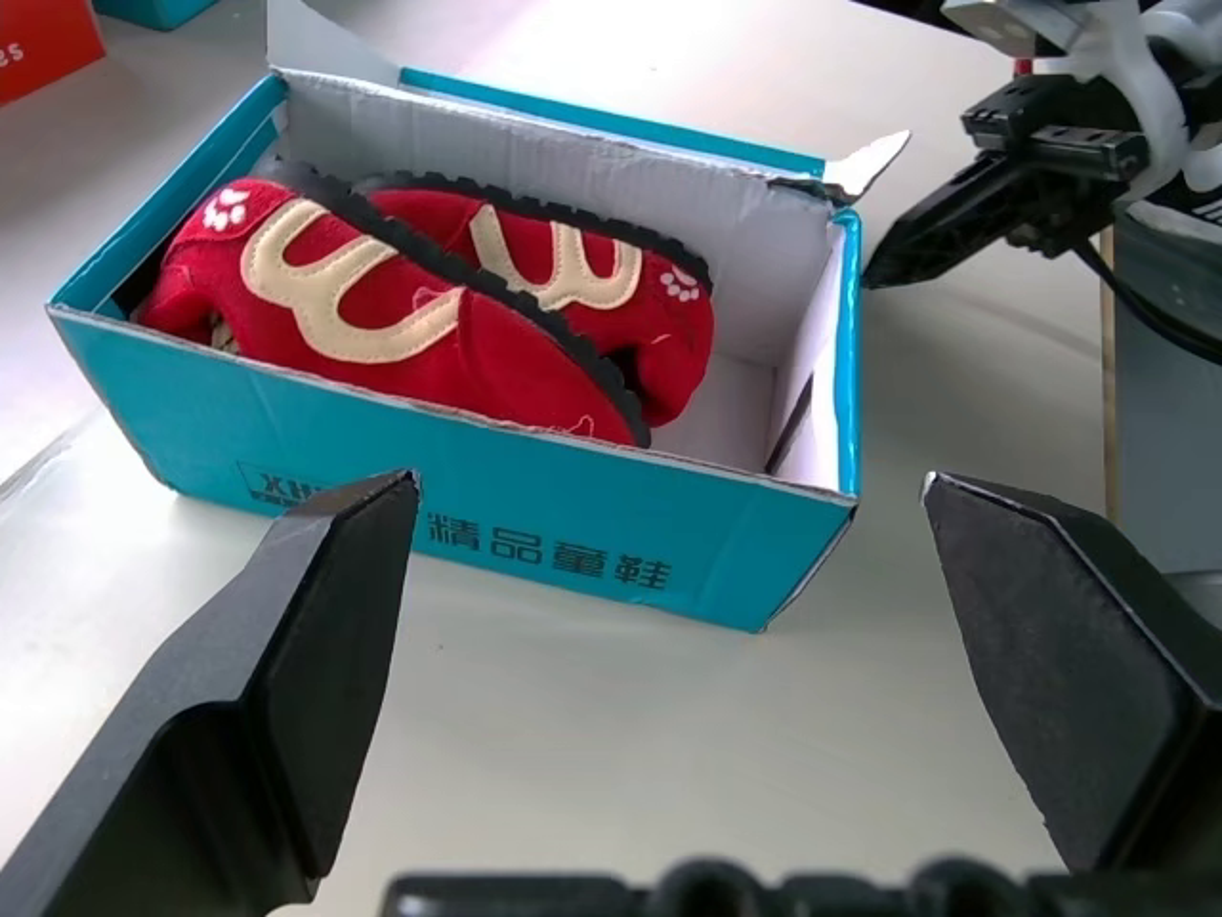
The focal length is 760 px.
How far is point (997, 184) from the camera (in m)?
0.278
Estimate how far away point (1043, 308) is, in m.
0.361
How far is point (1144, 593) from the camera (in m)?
0.067
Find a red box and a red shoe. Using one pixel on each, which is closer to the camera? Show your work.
Red box: pixel (48, 37), depth ≈ 33.8 cm
Red shoe: pixel (325, 287), depth ≈ 20.4 cm
Compare the depths: 20.4 < 33.8
Answer: red shoe
